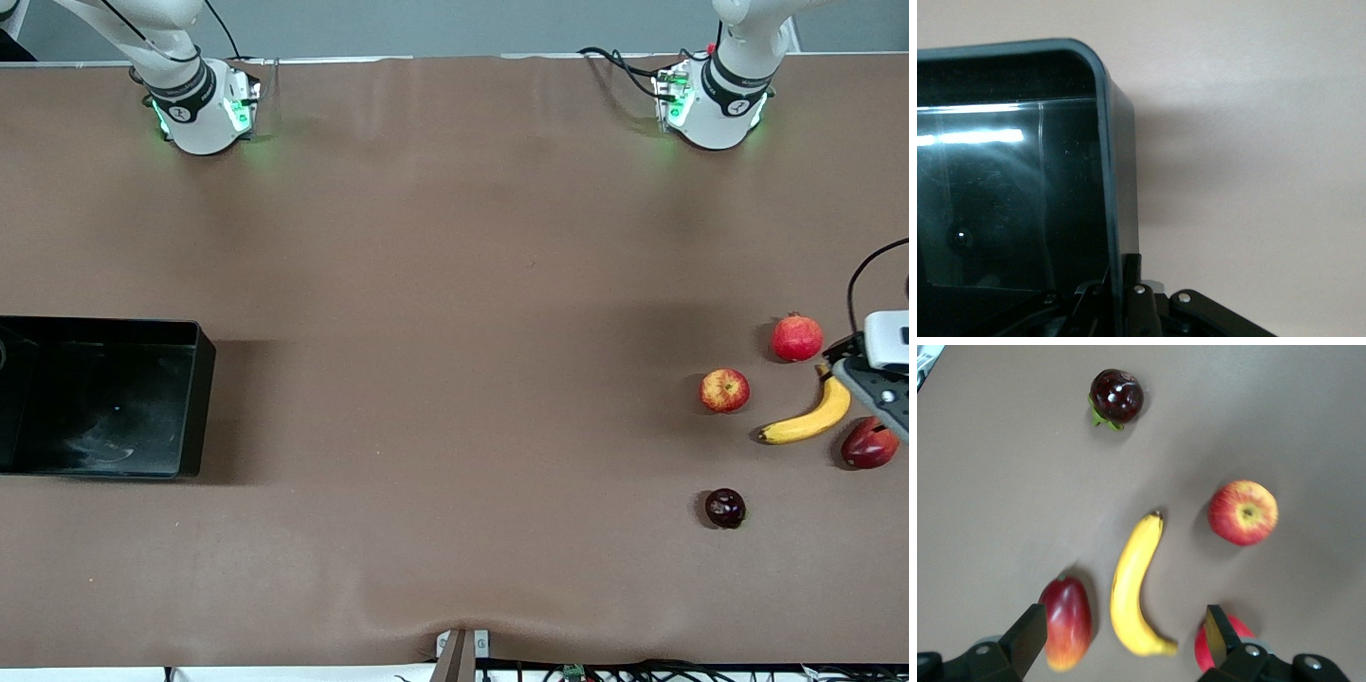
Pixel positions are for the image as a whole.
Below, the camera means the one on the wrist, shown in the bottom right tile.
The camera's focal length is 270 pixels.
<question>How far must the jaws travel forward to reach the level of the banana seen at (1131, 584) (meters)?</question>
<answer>0.165 meters in the pointing direction.</answer>
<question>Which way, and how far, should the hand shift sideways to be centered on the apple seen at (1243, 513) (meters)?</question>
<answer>Looks like 0.117 meters to the right.</answer>
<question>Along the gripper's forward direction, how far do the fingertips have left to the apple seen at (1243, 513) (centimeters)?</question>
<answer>13.1 centimeters.</answer>
